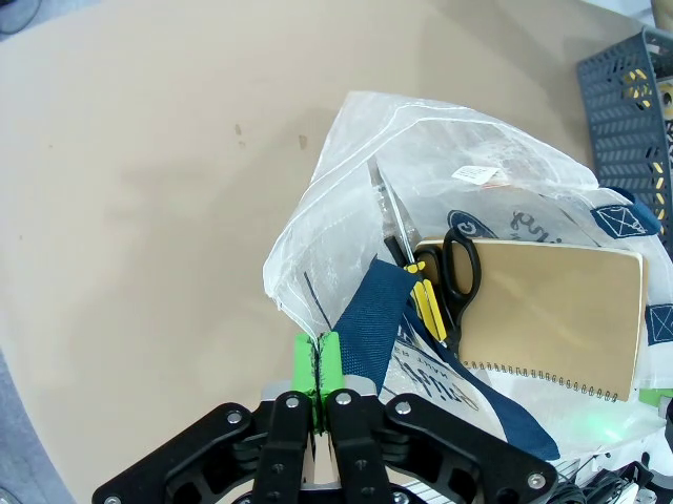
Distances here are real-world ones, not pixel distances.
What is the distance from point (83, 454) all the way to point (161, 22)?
1.552 feet

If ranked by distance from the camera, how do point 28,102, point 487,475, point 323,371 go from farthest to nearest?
point 28,102 > point 323,371 > point 487,475

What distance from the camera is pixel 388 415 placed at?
0.100 meters

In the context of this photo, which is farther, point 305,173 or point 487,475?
point 305,173

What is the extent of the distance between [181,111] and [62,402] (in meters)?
0.333

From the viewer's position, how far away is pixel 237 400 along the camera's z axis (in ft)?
1.166

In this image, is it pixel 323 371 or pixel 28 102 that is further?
pixel 28 102

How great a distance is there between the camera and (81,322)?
31.6 cm

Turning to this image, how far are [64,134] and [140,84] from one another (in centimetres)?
9.0

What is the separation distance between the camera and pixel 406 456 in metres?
0.099

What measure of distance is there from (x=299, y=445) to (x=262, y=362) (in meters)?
0.282

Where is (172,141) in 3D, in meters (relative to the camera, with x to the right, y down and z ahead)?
(-0.147, -0.105, 0.311)

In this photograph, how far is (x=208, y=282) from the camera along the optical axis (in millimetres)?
335

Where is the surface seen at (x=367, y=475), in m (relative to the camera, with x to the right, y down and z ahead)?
(0.007, 0.049, 0.076)

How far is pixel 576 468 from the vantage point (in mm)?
434

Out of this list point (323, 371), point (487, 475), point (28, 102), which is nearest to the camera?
point (487, 475)

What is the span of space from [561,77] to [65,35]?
0.559m

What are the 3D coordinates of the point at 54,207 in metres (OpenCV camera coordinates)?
(-0.272, -0.048, 0.295)

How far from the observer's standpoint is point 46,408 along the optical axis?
1.039 ft

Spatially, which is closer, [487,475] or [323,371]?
[487,475]

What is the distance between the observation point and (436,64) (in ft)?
1.126

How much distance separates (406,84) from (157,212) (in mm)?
264

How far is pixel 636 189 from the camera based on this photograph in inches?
12.88
